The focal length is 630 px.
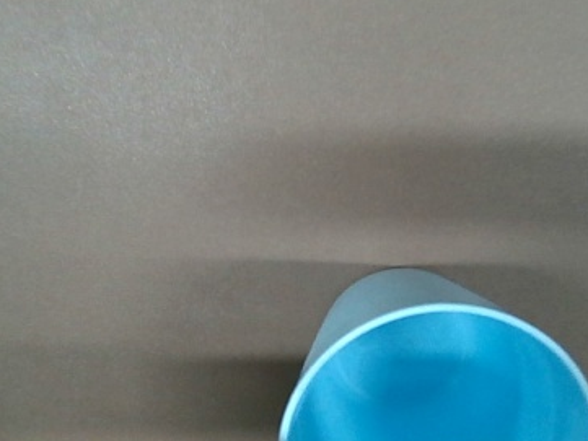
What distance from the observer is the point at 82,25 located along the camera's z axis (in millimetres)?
214

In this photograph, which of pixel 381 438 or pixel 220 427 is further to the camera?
pixel 220 427

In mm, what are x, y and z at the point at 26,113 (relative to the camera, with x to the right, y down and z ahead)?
(-91, -36, 220)

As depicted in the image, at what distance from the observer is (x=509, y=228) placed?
0.22 metres

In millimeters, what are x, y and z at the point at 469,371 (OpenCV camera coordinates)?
(63, 54, 221)

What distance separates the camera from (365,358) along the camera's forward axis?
0.744ft

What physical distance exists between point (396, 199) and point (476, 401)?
0.244 ft

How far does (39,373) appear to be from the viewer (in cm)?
23.4

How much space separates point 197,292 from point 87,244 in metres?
0.04

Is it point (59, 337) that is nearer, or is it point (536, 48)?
point (536, 48)

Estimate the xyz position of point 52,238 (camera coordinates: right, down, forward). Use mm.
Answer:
(-85, 7, 226)

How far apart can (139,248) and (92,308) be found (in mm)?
29

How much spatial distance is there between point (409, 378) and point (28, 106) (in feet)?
0.54

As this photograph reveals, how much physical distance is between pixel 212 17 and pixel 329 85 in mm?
44

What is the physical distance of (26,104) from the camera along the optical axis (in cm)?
21.9

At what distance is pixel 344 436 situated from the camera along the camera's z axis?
0.665ft

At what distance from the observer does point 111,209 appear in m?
0.22

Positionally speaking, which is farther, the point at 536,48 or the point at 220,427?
the point at 220,427

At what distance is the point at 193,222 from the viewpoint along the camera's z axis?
0.22 meters

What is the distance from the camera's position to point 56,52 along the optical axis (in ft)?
0.71

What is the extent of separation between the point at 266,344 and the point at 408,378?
53 mm
